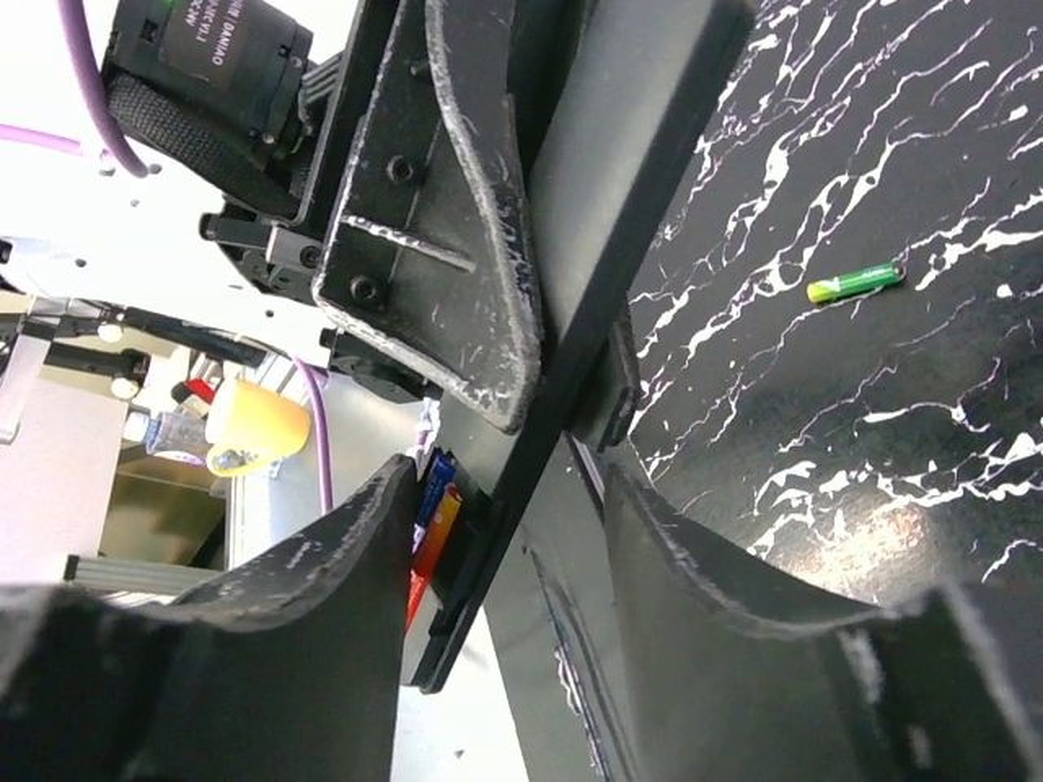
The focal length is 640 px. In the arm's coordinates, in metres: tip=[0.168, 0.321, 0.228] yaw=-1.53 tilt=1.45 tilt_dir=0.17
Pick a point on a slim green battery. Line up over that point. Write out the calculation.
Slim green battery: pixel (858, 282)
Going straight down, the gripper lands at: (520, 481)
Error right in the picture ≈ 0.036 m
Error up in the picture ≈ 0.151 m
Picture right, in the arm's axes = (cos(yaw), sin(yaw)) = (cos(-1.53), sin(-1.53)) = (0.041, -0.999)
Picture up, in the arm's axes = (-sin(yaw), cos(yaw)) = (0.999, 0.041)
Move = error right × picture right + error up × picture up = 0.036 × (0.041, -0.999) + 0.151 × (0.999, 0.041) = (0.152, -0.030) m
New position = tip + move = (0.168, 0.321) + (0.152, -0.030) = (0.320, 0.291) m
Length of the move = √(0.152² + (-0.030)²) = 0.155 m
Lined up already (within 0.02 m)? 0.155 ≥ 0.02, so no
